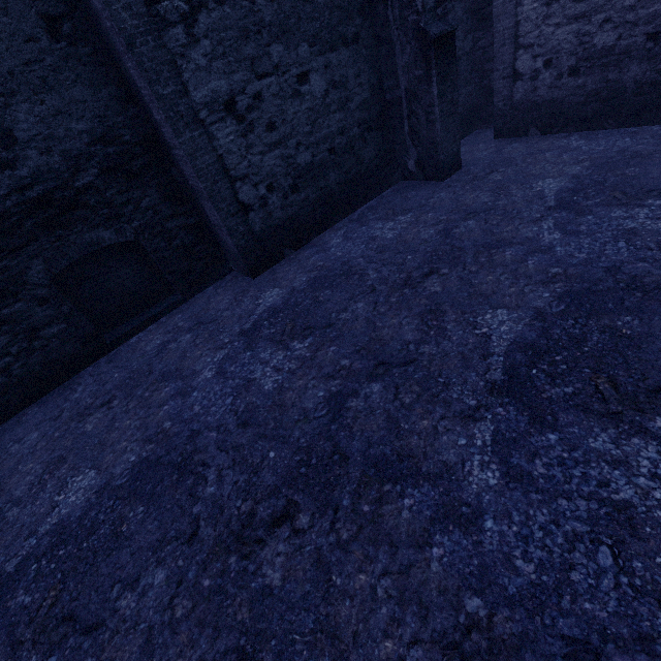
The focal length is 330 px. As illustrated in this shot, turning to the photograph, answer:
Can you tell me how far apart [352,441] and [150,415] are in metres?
2.63

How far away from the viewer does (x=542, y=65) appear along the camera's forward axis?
6137mm

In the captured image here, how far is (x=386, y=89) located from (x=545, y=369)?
609cm

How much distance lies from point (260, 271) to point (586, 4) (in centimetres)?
681

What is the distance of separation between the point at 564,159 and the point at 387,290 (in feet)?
13.8

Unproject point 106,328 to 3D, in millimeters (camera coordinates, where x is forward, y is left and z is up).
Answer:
(5781, 3911, 27)

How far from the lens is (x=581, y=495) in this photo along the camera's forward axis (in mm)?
2080

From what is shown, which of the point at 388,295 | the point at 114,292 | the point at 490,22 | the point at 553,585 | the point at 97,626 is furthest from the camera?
the point at 490,22

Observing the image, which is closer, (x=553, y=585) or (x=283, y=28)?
(x=553, y=585)

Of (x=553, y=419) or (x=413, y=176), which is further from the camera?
(x=413, y=176)

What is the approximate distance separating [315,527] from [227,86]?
5602mm

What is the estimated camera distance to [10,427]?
15.8ft

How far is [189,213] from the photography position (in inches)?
224

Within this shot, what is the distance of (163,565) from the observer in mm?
2580

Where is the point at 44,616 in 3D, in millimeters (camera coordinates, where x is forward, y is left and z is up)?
(2574, 2224, -2224)

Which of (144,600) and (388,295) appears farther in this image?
(388,295)

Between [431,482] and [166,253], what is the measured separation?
5.37 m

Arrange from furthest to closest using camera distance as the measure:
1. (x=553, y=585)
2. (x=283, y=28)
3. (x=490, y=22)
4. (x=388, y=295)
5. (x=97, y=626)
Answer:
(x=490, y=22)
(x=283, y=28)
(x=388, y=295)
(x=97, y=626)
(x=553, y=585)

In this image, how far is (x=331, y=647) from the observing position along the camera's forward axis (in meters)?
1.92

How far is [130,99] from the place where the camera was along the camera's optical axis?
15.4ft

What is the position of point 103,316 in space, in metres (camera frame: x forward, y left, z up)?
(5.69, 3.90, 0.24)

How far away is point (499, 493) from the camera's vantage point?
2230 millimetres

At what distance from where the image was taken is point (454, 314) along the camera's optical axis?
366cm
